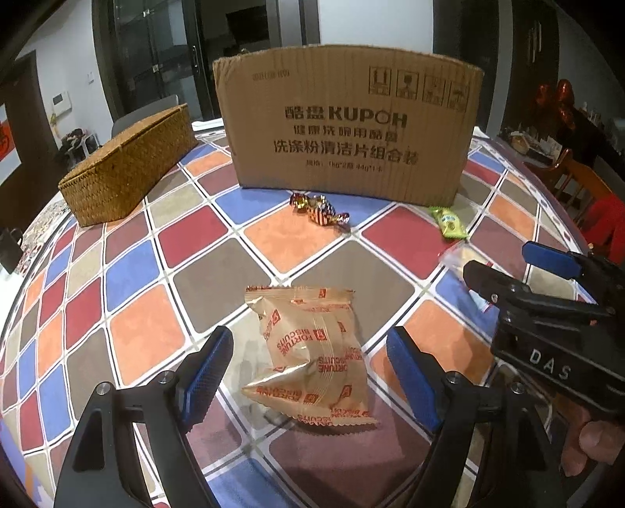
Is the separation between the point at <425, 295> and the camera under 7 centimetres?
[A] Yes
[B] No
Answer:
B
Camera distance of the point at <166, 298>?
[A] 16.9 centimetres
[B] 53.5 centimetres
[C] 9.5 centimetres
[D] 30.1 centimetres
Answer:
A
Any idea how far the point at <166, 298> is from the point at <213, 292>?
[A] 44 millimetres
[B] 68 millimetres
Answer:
A
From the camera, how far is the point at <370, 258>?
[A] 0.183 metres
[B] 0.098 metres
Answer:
A
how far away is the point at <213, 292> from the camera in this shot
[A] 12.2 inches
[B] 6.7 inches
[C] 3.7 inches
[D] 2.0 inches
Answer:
B
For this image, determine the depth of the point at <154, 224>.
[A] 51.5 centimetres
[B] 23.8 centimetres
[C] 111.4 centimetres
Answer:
B
